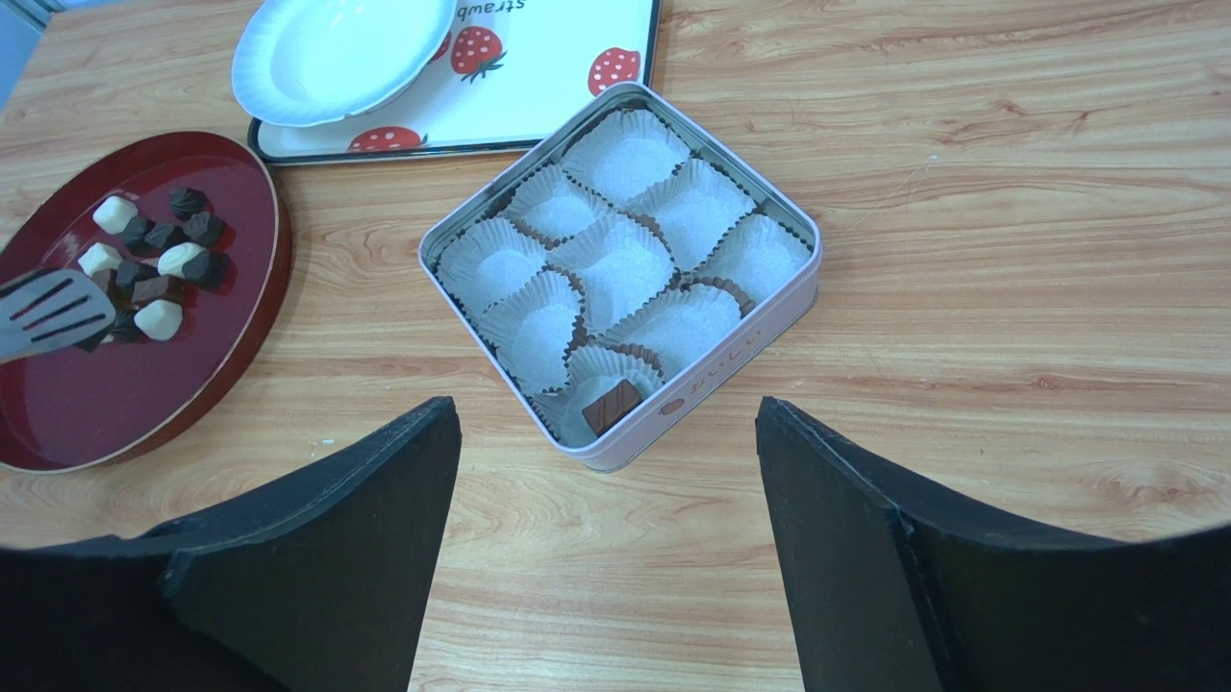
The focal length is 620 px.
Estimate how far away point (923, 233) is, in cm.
37.3
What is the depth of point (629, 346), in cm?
36.0
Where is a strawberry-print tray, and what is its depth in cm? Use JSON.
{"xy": [532, 56], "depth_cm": 50.4}
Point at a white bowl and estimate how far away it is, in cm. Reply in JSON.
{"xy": [331, 54], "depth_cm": 54.8}
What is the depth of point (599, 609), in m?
0.340
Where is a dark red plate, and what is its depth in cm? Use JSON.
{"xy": [100, 405], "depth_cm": 48.2}
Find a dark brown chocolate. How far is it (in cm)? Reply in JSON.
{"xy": [156, 289], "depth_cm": 48.9}
